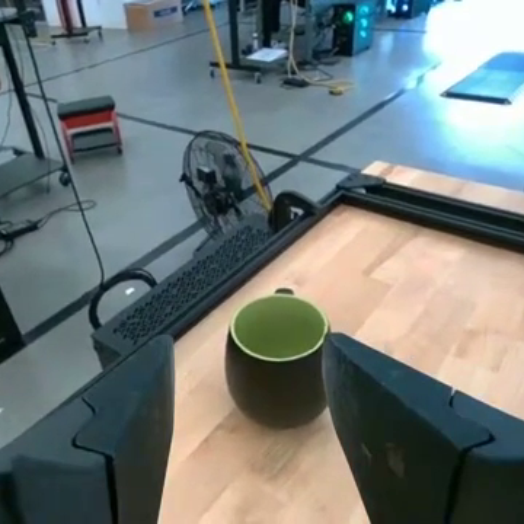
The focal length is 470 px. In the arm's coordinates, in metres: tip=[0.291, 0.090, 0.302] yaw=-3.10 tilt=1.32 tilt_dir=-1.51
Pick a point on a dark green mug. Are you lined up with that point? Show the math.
Dark green mug: at (280, 328)
Spot straight below the gripper: below the image
Gap right in the image ≈ 0.051 m
Gap up in the image ≈ 0.256 m
Image right, in the arm's axes = (cos(yaw), sin(yaw)) = (cos(-3.10), sin(-3.10)) = (-0.999, -0.042)
Image up, in the arm's axes = (-sin(yaw), cos(yaw)) = (0.042, -0.999)
Move = gap right × image right + gap up × image up = 0.051 × (-0.999, -0.042) + 0.256 × (0.042, -0.999) = (-0.040, -0.258) m
Target = tip + move = (0.291, 0.090) + (-0.040, -0.258) = (0.251, -0.168) m
Distance to move = √((-0.040)² + (-0.258)²) = 0.261 m
Lined up (within 0.02 m)? 0.261 ≥ 0.02, so no
